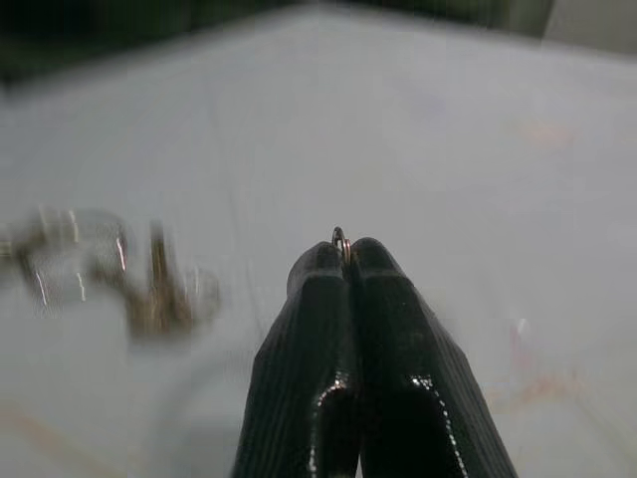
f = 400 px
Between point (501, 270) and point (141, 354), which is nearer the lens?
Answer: point (141, 354)
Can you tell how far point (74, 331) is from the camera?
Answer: 5.7 in
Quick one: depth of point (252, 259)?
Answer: 7.2 in
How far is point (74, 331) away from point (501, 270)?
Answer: 7.3 in
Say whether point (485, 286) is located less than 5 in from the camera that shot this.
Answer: no
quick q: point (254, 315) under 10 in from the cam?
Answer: yes
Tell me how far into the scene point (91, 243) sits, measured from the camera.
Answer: 7.1 in
